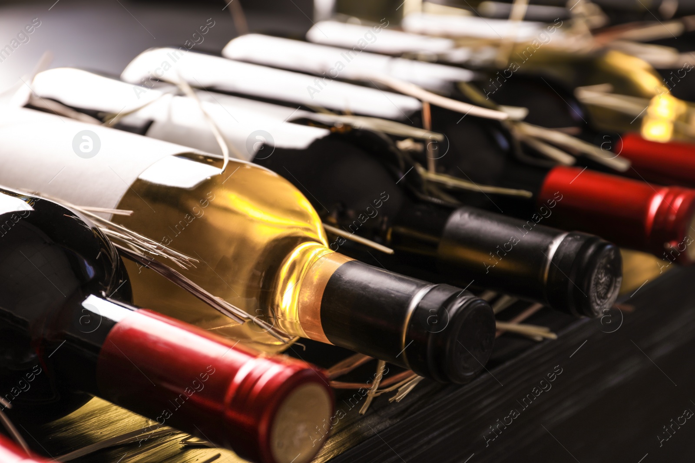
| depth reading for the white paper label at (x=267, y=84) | 451 millimetres |
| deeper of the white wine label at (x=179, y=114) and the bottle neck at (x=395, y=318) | The white wine label |
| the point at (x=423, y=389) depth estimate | 354 millimetres |
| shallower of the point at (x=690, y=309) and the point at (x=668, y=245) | The point at (x=668, y=245) |
